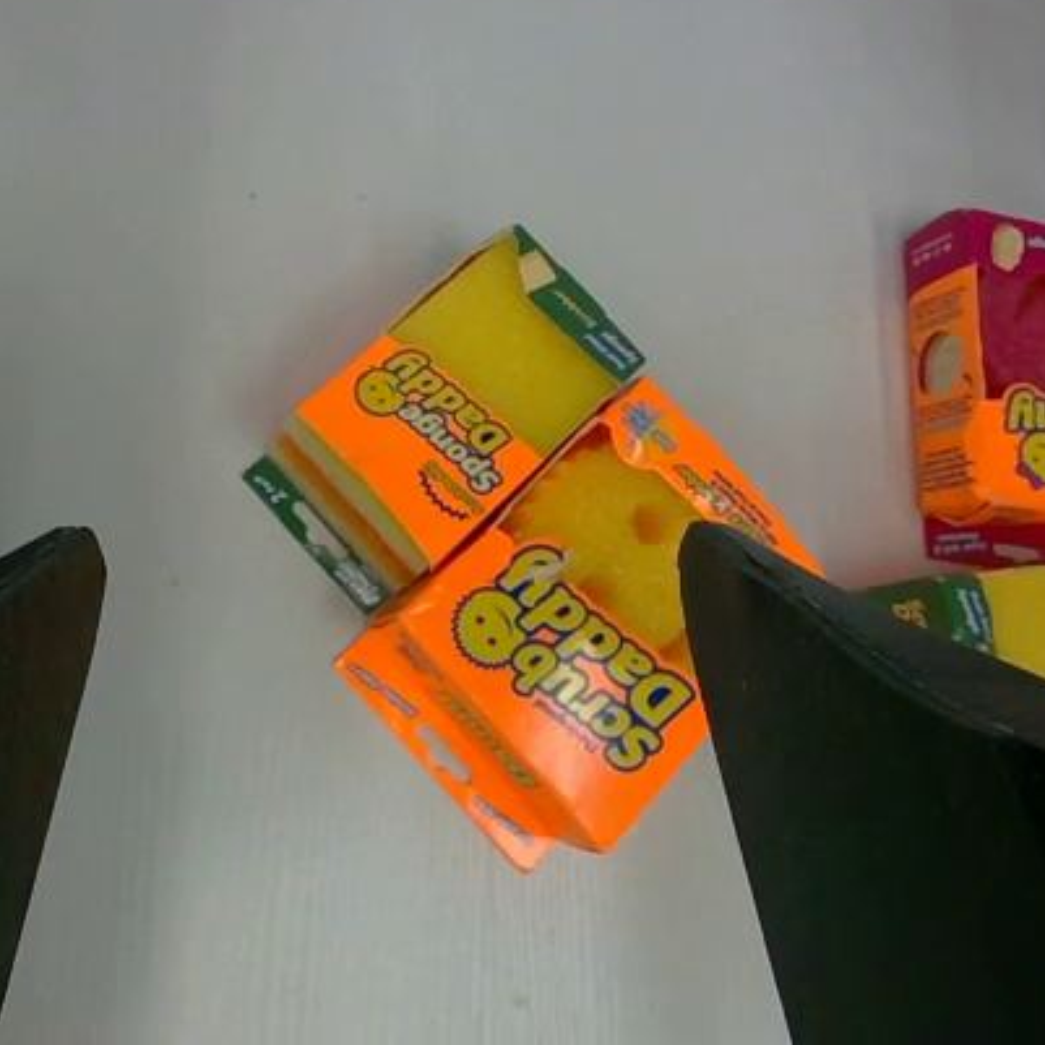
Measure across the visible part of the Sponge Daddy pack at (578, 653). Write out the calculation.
Real size ≈ 15.5 cm
Opposite edges: (441, 782), (754, 491)
Size in pixels = √((754 - 441)² + (782 - 491)²) = 427 px
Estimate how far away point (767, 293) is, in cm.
45.3
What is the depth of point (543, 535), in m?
0.353
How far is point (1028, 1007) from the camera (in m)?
0.071
